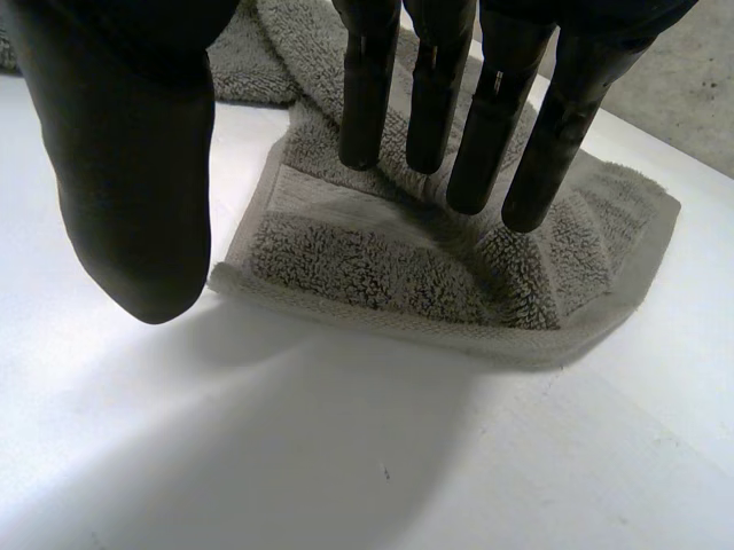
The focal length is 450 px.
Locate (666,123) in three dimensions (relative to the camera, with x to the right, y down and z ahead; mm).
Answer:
(392, -191, 577)

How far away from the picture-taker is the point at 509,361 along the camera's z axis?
0.516 feet

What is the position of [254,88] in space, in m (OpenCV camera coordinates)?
(-0.059, -0.100, 0.245)

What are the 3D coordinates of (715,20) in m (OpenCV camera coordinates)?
(0.406, -0.290, 0.518)

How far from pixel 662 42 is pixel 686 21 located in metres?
0.029

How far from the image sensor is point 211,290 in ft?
0.467

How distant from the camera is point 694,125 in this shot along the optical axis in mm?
560

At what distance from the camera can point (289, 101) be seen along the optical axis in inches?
9.97

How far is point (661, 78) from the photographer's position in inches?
22.29

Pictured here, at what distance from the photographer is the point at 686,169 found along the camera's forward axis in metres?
0.526

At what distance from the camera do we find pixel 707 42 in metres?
0.528

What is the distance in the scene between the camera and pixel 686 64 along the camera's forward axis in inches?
21.50

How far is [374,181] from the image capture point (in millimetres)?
213
